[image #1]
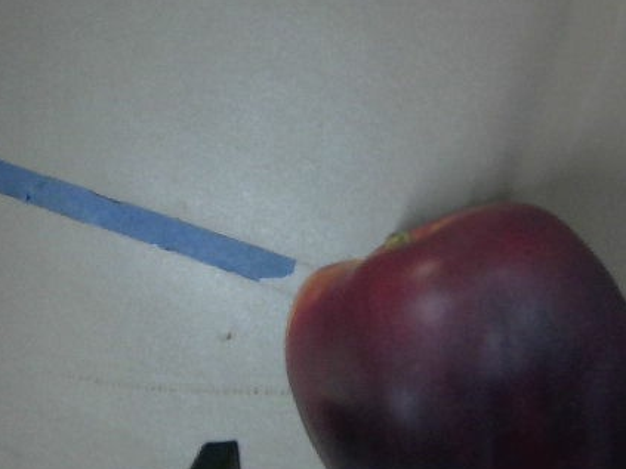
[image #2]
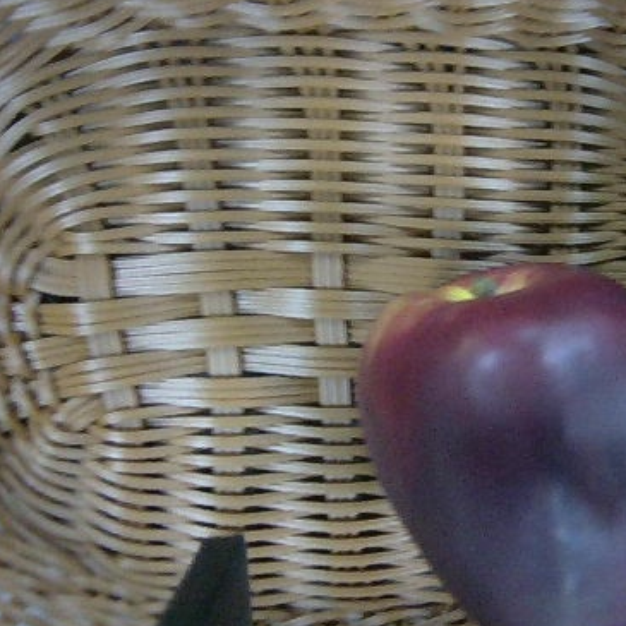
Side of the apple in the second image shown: right.
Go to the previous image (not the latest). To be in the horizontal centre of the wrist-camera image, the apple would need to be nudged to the left.
